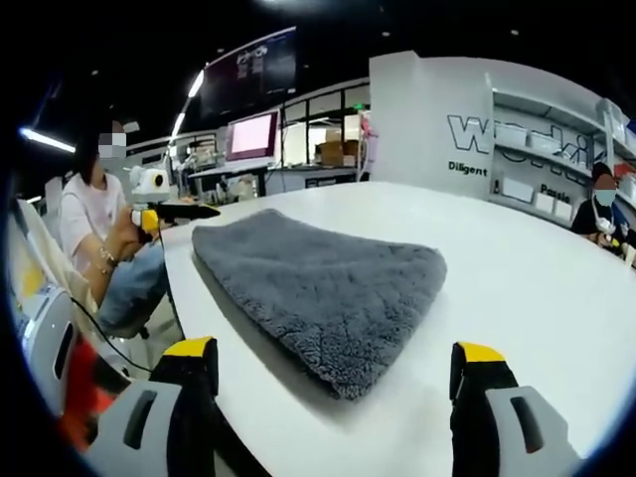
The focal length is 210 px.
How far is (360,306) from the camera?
0.450 ft

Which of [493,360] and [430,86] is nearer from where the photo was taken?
[493,360]

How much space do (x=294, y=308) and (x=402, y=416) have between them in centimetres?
10.6

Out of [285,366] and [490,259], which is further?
[490,259]

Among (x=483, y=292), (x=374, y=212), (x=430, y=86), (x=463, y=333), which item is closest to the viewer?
(x=463, y=333)

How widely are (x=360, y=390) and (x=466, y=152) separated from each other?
2855mm

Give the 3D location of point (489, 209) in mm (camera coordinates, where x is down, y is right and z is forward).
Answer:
(-164, 666, 688)

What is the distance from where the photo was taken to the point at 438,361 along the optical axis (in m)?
0.136

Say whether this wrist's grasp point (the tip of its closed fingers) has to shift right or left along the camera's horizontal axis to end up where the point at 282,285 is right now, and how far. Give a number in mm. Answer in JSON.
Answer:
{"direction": "left", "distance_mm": 50}

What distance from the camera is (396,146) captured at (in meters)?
2.500

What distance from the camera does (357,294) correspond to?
0.151 m

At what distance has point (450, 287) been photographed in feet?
0.745

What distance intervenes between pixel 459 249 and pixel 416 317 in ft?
0.846

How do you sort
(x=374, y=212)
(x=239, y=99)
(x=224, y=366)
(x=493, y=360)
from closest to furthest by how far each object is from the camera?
(x=493, y=360) < (x=224, y=366) < (x=374, y=212) < (x=239, y=99)

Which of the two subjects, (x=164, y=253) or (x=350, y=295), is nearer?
(x=350, y=295)

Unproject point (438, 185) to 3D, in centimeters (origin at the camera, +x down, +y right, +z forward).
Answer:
(-82.1, 140.9, 240.1)

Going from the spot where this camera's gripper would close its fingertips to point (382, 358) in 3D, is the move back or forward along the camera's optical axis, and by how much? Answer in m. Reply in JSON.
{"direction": "back", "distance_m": 0.023}

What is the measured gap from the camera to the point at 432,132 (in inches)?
85.70

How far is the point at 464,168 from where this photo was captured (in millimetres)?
2115

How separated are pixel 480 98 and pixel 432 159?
1139 millimetres

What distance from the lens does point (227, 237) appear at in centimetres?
28.5

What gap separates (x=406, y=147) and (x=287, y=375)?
9.516 feet

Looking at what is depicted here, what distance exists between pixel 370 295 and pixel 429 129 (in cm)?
285.3

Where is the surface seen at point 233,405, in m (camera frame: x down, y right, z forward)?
(0.107, -0.066, 0.101)

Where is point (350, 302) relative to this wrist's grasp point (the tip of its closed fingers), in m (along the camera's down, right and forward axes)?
(-0.018, 0.002, 0.015)

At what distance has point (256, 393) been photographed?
0.375ft

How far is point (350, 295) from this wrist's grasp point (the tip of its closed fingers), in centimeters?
3.1
